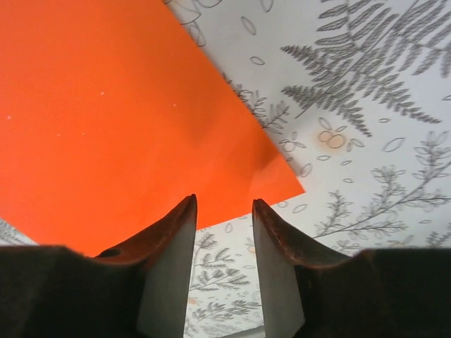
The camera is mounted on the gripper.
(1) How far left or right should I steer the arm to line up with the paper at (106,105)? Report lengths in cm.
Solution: left by 6.9 cm
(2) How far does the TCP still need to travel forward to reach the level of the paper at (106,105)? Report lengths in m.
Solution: 0.050 m
